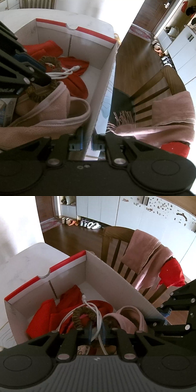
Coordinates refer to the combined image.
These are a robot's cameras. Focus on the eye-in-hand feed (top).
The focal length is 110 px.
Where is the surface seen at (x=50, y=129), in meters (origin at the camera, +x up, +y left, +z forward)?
(-0.033, 0.049, 0.106)

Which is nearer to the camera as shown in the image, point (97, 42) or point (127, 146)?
point (127, 146)

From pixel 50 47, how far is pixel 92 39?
0.099 meters

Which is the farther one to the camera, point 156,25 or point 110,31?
point 156,25

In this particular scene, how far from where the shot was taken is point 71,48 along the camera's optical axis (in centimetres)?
25.3

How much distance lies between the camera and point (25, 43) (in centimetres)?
21.6

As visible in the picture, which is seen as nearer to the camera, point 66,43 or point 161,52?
point 66,43

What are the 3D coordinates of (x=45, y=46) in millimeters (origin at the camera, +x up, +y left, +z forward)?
(118, 118, 215)

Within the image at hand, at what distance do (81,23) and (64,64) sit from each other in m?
0.245

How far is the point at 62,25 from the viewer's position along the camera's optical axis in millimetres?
202

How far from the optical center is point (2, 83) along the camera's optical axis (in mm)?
72

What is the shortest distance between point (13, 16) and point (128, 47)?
1.711m

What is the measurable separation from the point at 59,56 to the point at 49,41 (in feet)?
0.183

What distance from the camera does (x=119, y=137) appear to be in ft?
0.277

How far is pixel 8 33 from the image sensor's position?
9.2 centimetres

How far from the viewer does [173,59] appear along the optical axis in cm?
180.3

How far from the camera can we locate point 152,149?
64 mm
